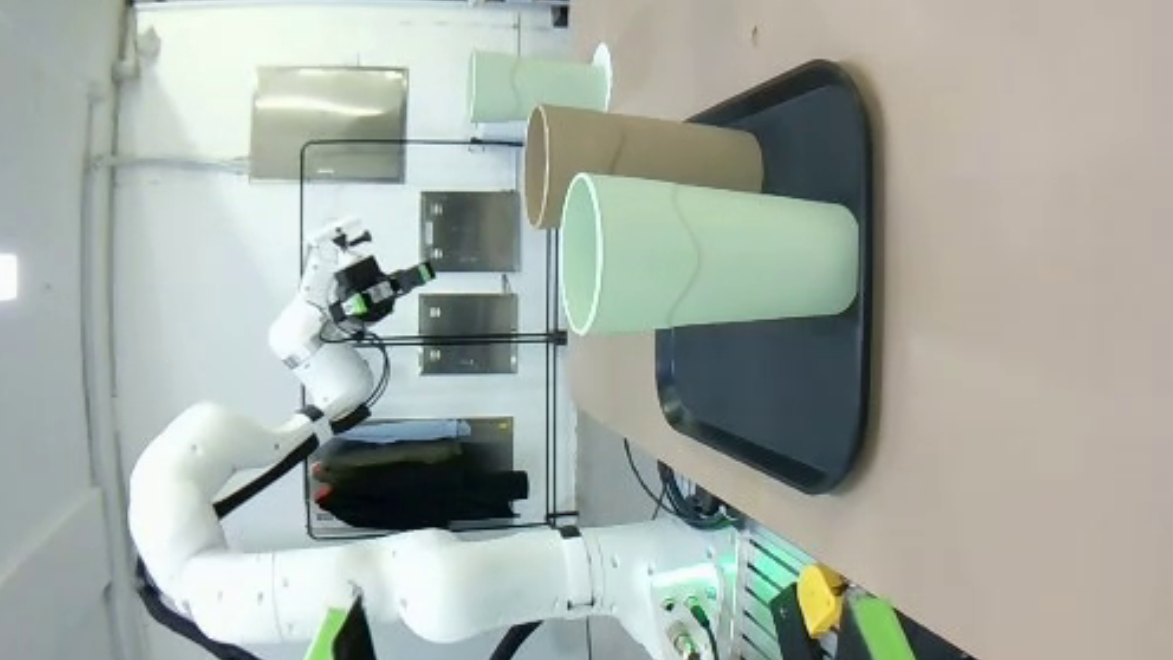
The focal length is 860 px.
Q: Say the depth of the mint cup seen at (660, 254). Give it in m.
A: 0.424 m.
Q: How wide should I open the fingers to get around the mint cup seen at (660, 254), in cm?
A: 7.1 cm.
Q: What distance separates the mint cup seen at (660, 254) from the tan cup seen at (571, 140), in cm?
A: 15.4 cm.
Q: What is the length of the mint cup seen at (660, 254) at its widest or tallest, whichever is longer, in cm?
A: 17.1 cm.
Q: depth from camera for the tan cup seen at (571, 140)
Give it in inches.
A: 21.2 in.
